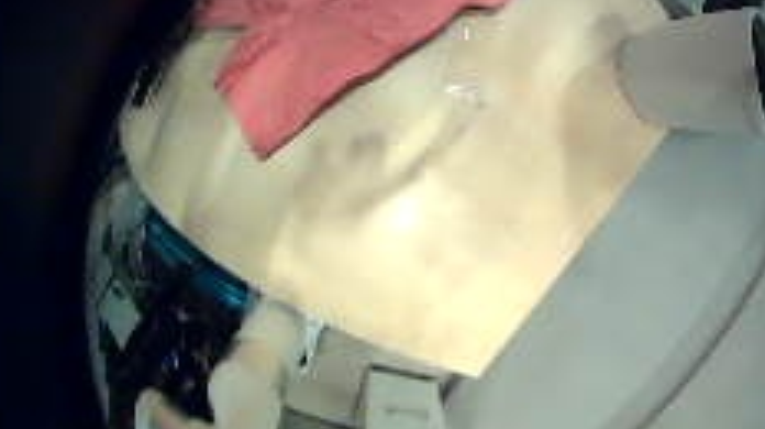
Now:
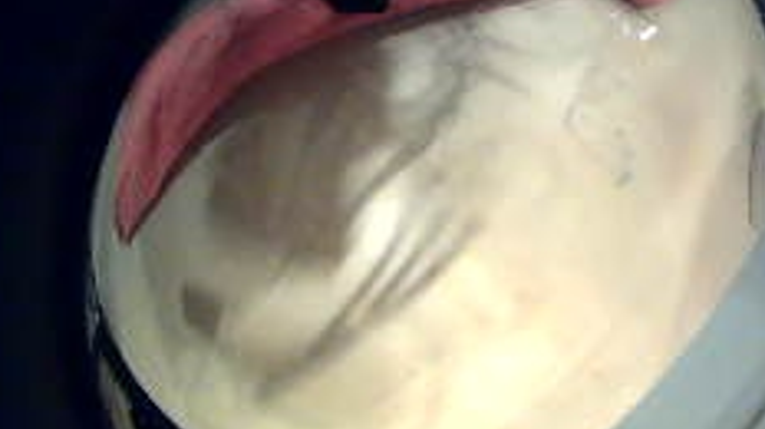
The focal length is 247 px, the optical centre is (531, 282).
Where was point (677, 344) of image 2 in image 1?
[587, 214]
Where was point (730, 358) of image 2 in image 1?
[701, 263]
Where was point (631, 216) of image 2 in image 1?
[493, 121]
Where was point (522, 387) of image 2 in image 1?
[454, 223]
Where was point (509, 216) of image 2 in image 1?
[424, 131]
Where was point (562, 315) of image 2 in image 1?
[465, 176]
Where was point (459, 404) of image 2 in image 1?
[420, 231]
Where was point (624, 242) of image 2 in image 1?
[493, 135]
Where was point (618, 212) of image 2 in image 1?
[482, 121]
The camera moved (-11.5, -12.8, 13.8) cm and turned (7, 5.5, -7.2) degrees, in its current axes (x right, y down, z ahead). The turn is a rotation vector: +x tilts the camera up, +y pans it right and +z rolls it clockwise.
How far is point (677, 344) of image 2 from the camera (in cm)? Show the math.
Match in image 1: (587, 214)
Lens distortion: too large to triangulate
Estimated depth ≈ 27.0 cm
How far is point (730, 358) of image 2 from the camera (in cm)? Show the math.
Match in image 1: (701, 263)
Lens distortion: too large to triangulate
Estimated depth ≈ 56.5 cm
